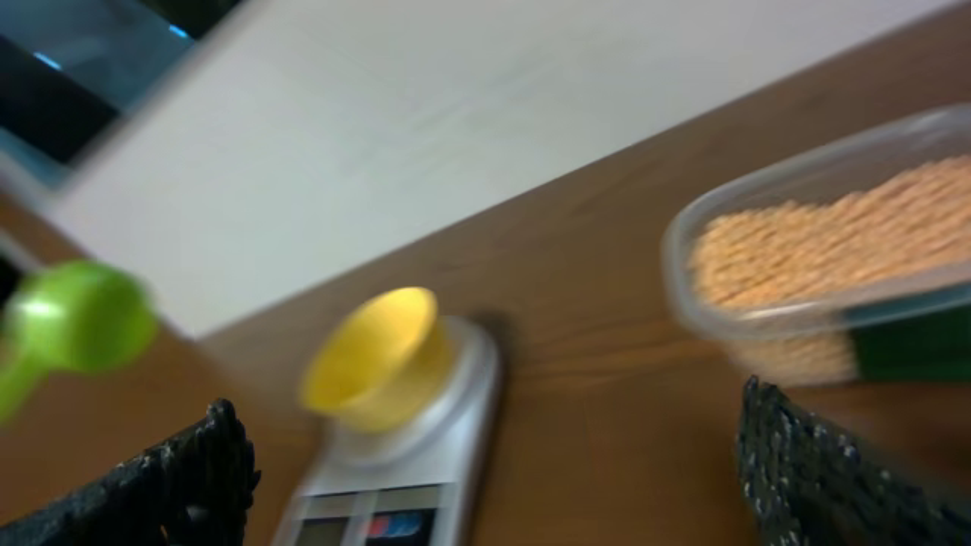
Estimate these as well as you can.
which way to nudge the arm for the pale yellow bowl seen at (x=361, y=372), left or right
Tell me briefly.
Hmm, left.

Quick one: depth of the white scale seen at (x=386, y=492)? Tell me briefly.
It's about 33.6 cm away.

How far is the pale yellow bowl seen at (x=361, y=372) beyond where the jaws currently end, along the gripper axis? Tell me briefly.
That'd be 26.2 cm.

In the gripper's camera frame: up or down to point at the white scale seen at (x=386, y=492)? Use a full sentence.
Head down to aim at the white scale seen at (x=386, y=492).

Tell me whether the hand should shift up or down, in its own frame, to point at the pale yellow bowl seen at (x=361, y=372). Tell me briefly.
It's down in the gripper's frame.

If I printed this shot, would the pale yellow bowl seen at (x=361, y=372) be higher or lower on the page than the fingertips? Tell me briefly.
In the shot, the pale yellow bowl seen at (x=361, y=372) appears higher than the fingertips.

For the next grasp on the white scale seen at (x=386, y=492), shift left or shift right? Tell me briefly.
Left, I think.

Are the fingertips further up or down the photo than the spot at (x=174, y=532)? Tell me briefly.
The fingertips are further up in the photo.

